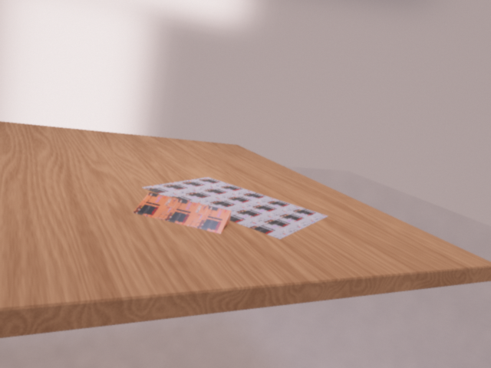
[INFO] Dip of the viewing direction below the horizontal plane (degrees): 13
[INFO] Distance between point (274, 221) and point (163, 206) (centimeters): 19.2
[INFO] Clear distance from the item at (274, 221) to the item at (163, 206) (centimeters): 1.2
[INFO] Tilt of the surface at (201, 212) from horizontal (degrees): 20
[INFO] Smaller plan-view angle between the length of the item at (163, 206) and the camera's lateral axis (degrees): 11
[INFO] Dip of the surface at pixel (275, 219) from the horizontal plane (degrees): 0
